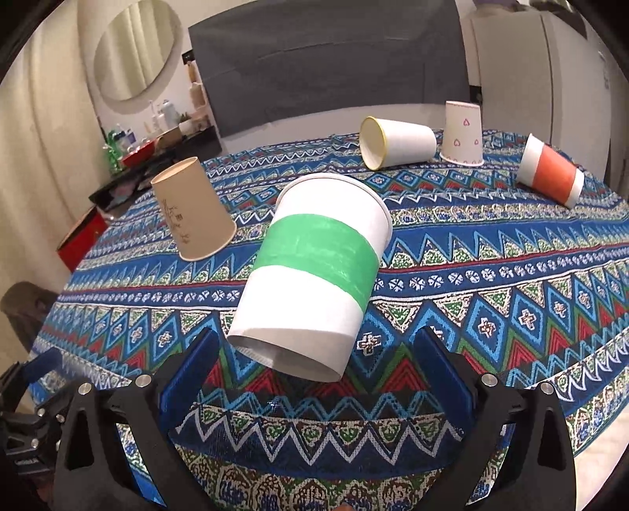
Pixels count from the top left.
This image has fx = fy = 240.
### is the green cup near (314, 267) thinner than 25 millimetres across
no

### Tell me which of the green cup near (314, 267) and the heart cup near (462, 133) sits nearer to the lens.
The green cup, I think.

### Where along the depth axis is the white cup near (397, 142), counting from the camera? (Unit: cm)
Roughly 25.4 centimetres.

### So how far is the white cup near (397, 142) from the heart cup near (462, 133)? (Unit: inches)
Roughly 4.4 inches in a straight line.

